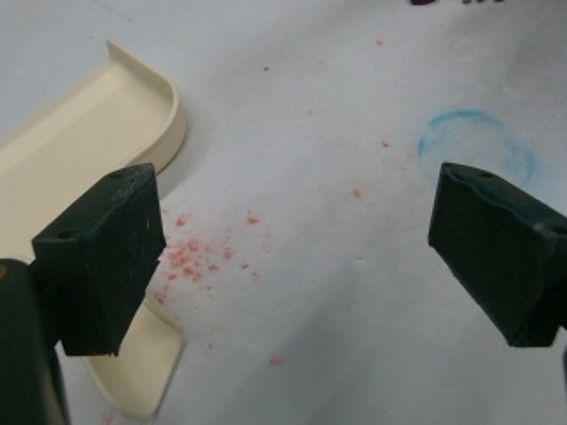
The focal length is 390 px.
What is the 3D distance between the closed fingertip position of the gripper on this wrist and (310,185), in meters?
0.07

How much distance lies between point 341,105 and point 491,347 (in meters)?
0.12

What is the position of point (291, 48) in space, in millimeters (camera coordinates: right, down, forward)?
(5, -95, 222)

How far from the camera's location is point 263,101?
20.3cm

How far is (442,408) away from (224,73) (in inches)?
7.57

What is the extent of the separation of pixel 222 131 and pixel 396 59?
9.9 cm

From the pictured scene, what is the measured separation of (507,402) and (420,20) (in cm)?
19.3

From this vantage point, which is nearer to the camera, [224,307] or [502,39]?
[224,307]

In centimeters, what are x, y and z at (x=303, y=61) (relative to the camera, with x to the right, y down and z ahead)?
(1.1, -8.4, 21.4)

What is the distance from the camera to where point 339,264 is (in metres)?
0.15

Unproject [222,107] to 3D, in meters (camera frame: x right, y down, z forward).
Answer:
(-0.033, -0.057, 0.206)

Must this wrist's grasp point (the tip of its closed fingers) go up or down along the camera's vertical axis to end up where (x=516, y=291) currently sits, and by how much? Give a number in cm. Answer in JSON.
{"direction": "down", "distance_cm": 2.0}

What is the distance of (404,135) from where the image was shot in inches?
6.97

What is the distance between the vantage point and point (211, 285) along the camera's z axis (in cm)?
15.4

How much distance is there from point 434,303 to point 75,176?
0.18 metres

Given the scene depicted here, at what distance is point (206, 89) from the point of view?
21.6 cm

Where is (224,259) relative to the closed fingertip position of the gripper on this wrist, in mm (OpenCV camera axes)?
(-27, 24, 52)

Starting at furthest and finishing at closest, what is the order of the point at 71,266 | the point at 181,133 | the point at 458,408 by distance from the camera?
the point at 181,133, the point at 458,408, the point at 71,266

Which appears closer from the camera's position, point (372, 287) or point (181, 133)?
point (372, 287)

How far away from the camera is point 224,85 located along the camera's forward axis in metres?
0.21

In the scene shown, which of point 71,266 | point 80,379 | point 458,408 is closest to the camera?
point 71,266

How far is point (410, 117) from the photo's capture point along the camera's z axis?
7.15 inches

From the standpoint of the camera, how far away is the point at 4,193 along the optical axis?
19.7cm

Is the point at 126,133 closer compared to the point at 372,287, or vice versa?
the point at 372,287

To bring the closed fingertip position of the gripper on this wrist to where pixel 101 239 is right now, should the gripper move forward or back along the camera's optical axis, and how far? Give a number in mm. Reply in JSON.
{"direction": "back", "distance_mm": 32}

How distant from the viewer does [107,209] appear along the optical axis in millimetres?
82
